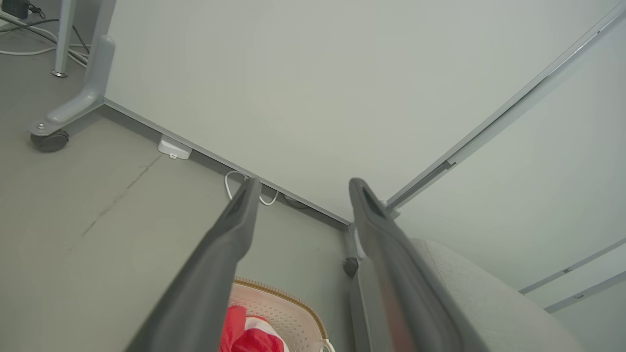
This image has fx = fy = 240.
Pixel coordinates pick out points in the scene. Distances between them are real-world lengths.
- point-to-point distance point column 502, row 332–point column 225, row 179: 0.822 meters
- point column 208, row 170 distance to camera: 0.798 meters
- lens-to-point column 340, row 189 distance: 0.866 meters
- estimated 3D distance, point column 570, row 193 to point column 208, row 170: 1.340 meters
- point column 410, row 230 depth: 1.015 meters
